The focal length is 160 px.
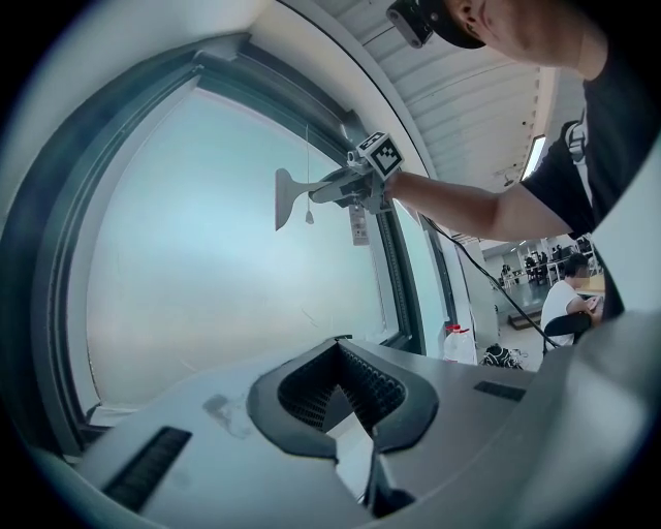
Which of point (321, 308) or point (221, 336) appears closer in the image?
point (221, 336)

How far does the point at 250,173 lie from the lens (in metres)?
0.318

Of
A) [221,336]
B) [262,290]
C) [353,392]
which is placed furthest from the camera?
[262,290]

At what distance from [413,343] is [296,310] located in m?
0.500

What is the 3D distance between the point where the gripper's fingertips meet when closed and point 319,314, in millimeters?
265

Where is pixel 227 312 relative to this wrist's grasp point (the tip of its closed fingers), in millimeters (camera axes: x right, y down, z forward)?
(-185, 27, 114)

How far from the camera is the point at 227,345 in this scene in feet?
0.682

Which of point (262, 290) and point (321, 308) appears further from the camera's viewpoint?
point (321, 308)

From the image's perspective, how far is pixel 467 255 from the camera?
2366 mm

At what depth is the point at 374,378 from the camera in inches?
2.75

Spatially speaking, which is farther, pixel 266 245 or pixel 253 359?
pixel 266 245

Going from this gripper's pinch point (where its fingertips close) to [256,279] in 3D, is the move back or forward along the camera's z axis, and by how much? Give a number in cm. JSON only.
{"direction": "forward", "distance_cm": 16.8}

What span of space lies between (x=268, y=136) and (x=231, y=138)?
0.428 ft

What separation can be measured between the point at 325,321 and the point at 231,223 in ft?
0.986

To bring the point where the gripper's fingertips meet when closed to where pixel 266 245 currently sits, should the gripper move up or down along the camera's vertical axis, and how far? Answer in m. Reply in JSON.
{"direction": "up", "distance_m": 0.093}

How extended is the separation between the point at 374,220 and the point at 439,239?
286.6 cm

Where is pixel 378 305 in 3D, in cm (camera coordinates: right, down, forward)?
(16.8, 15.6, 57.1)

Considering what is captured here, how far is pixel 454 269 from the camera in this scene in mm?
2537

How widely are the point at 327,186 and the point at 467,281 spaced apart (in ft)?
10.828

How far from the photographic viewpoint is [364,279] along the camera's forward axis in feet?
1.781

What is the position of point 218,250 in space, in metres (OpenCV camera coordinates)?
(-0.204, -0.024, 0.238)

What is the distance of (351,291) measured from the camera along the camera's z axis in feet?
1.555

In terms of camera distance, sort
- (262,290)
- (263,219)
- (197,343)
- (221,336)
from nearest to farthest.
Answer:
(197,343), (221,336), (262,290), (263,219)

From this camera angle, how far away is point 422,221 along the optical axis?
2119 millimetres

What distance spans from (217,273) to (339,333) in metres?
0.313

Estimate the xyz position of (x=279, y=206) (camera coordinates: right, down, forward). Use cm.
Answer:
(-10.8, -11.5, 28.9)

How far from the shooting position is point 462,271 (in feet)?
8.045
